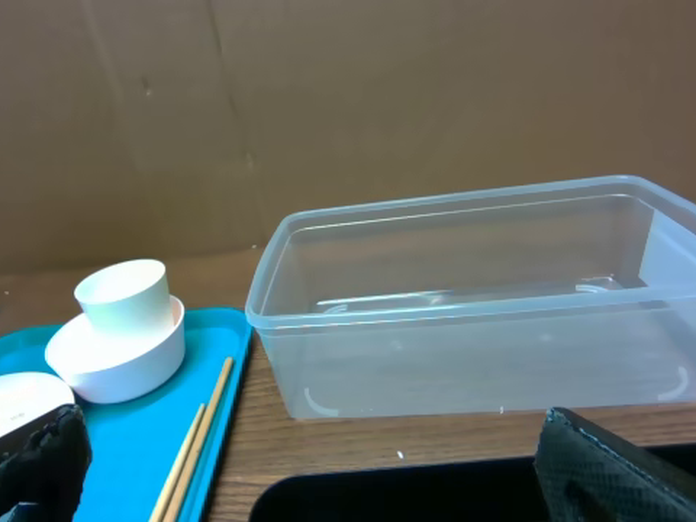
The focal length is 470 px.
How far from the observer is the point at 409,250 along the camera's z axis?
17.69 inches

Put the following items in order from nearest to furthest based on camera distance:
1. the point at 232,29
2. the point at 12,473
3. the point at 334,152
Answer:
1. the point at 12,473
2. the point at 232,29
3. the point at 334,152

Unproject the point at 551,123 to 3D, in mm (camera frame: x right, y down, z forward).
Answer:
(232, -157, 555)

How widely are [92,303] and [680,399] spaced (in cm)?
42.1

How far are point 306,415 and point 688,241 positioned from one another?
29.6 cm

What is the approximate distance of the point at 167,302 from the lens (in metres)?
0.392

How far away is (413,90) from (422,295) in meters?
0.239

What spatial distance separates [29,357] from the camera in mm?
460

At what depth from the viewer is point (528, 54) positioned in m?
0.522

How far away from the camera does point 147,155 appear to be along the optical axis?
0.583 metres

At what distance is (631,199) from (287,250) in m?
0.292

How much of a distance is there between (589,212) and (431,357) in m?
0.223

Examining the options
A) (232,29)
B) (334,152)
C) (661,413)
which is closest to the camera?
(661,413)

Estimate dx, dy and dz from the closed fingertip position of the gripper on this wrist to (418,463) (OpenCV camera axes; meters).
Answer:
(0.052, 0.093, 0.205)

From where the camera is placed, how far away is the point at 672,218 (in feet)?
1.199

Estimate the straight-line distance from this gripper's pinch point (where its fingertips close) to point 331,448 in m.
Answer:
0.243

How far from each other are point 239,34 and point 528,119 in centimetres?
34.1

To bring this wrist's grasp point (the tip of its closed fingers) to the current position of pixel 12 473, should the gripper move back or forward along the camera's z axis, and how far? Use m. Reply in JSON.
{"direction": "back", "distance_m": 0.026}

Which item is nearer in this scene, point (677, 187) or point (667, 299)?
point (667, 299)

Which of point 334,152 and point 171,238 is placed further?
point 171,238

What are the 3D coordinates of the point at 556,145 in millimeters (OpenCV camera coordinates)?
(241, -134, 567)

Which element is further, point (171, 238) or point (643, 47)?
point (171, 238)

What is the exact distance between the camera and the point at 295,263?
0.427m

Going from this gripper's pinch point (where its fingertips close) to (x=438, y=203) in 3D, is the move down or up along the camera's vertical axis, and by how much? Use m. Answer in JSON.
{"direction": "up", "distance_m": 0.086}

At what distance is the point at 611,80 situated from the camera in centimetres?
53.2

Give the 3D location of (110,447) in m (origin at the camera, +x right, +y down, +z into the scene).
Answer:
(-0.177, 0.140, 0.337)

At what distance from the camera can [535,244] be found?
442 millimetres
